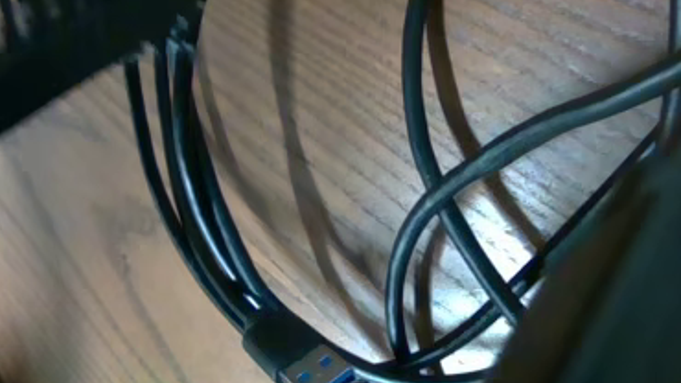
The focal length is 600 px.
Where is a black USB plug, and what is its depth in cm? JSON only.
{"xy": [291, 350], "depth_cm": 13.8}
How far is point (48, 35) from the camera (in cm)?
10.0
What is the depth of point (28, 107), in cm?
10.0
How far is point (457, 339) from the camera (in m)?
0.142
